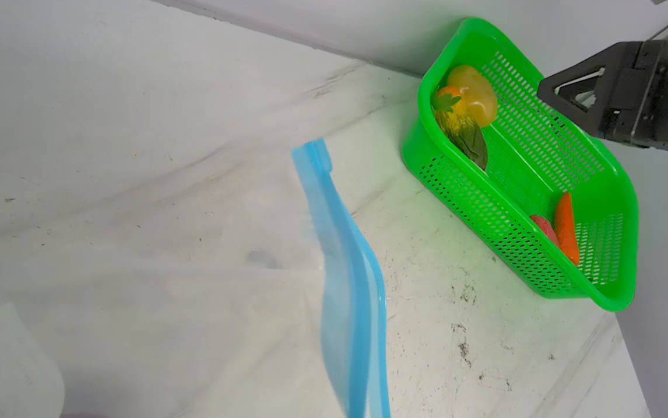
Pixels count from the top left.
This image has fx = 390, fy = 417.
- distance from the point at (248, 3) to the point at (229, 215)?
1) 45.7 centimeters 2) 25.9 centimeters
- 2
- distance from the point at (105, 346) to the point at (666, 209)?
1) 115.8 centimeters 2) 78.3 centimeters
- 2
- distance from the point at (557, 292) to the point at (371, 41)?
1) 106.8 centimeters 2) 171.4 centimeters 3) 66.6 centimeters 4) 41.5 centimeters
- 4
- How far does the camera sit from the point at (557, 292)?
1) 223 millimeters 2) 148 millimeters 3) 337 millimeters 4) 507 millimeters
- 4
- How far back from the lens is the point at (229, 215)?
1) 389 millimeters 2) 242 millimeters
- 1
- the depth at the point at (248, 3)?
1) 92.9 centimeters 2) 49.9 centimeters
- 2
